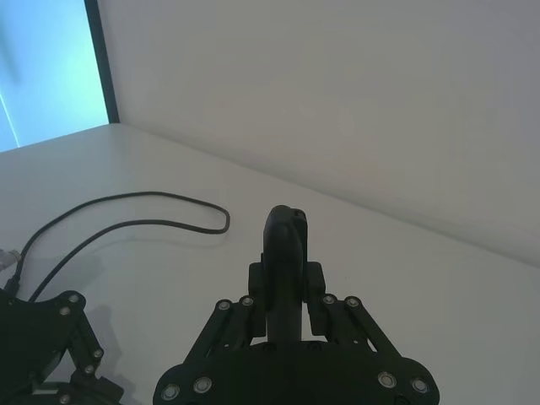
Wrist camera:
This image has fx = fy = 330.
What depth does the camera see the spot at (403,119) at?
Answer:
About 16.1 inches
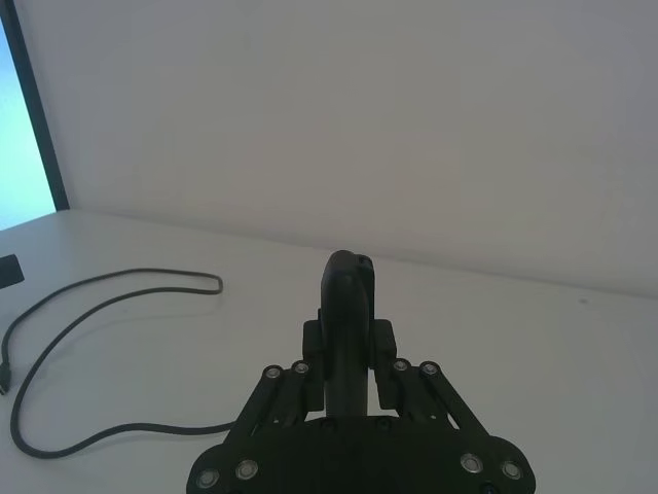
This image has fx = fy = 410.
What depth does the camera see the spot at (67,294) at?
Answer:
About 19.8 inches
